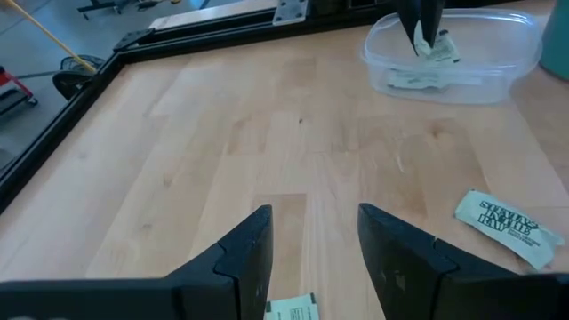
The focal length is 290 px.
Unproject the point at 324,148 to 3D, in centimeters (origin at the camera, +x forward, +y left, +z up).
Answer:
(27.5, -3.5, 1.4)

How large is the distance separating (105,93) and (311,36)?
0.337 metres

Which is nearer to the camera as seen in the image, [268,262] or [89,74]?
[268,262]

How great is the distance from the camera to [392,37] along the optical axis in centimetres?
36.8

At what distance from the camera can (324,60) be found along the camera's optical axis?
1.227ft

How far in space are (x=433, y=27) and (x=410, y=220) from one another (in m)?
0.149

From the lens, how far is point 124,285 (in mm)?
35

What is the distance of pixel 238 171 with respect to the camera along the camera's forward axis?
282 millimetres

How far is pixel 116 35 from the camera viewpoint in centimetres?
288.3

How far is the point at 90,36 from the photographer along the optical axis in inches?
119.74

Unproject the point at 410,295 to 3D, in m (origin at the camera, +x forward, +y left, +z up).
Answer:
(0.070, -0.030, -0.032)

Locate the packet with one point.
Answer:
[437,46]

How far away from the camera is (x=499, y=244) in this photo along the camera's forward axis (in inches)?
7.33

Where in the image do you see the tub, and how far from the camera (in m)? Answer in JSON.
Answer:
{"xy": [484, 82], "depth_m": 0.282}

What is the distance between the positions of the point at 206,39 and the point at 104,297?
48.9cm

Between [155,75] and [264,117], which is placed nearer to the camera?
[264,117]

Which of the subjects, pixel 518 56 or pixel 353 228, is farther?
pixel 518 56

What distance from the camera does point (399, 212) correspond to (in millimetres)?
216

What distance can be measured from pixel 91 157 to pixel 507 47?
1.631 ft
